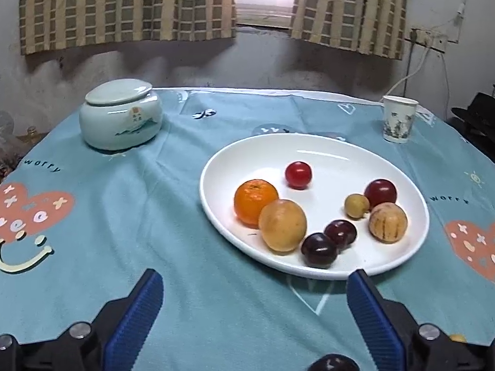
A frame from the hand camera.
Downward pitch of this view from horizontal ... 35°
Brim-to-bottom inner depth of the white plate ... 0.030 metres
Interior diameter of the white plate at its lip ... 0.242 metres
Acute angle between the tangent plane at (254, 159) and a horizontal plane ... 30°
